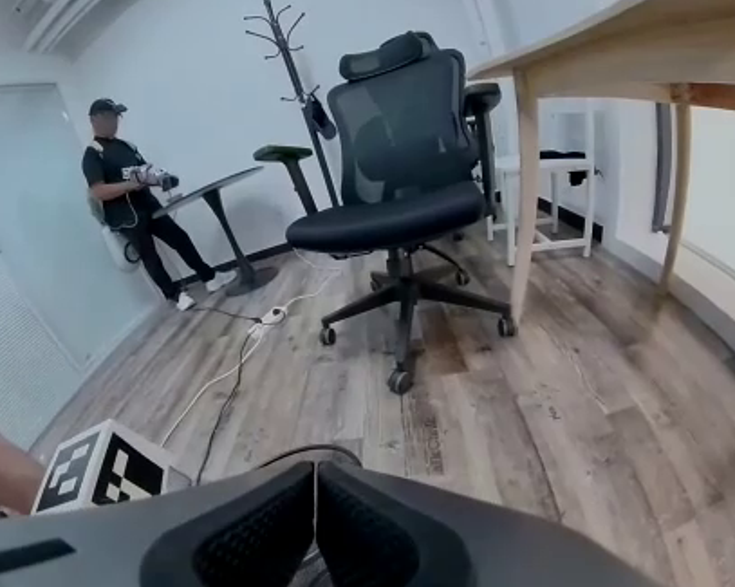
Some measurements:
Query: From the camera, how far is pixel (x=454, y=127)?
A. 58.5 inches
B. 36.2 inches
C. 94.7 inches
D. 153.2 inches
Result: B
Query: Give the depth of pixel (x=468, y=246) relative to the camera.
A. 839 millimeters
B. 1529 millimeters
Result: B
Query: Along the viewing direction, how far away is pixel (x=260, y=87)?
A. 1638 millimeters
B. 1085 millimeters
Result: A
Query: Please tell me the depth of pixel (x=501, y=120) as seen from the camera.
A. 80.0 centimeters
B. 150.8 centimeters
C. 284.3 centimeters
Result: B
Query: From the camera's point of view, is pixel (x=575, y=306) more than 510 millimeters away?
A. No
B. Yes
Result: B
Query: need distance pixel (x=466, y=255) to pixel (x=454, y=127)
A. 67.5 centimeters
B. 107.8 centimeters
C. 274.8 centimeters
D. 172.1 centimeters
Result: A
